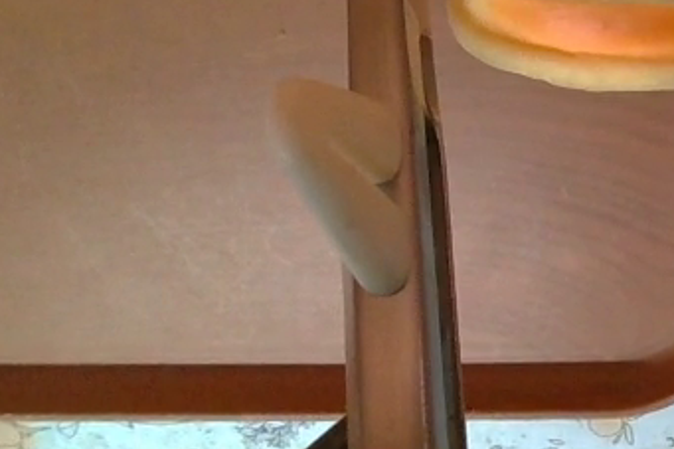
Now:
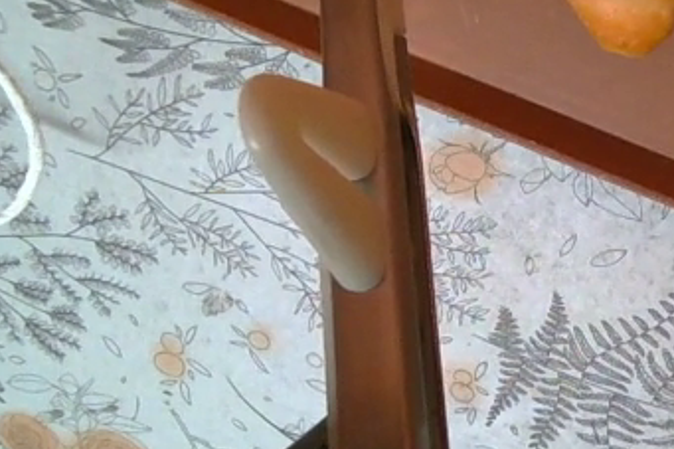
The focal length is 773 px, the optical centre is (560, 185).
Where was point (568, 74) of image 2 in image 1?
[23, 327]
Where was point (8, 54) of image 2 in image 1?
out of view
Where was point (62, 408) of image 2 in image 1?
out of view
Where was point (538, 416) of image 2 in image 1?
out of view
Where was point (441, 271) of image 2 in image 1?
out of view
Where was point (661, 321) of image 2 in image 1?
out of view
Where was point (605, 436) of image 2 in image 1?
out of view
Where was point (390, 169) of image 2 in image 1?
on the gripper
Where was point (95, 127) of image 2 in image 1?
out of view
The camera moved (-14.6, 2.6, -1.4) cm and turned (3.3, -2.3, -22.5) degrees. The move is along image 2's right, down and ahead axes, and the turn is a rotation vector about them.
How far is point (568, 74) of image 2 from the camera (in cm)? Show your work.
Same point in image 1: (23, 327)
Lens distortion: too large to triangulate
Depth ≈ 22.5 cm
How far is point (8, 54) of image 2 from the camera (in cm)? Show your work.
Same point in image 1: out of view, so can't triangulate
Depth ≈ 26.0 cm
